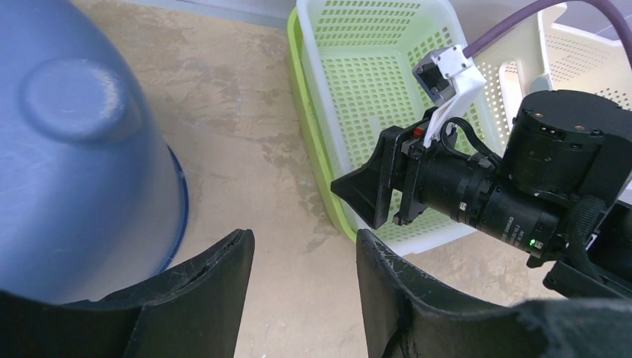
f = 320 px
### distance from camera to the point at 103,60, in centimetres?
14.9 cm

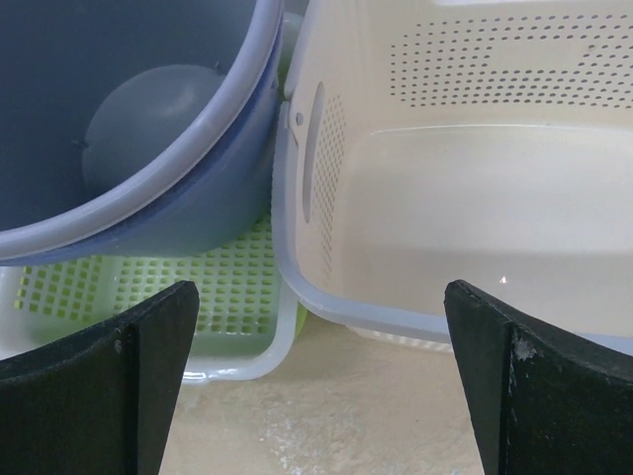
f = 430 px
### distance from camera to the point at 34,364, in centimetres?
7.8 cm

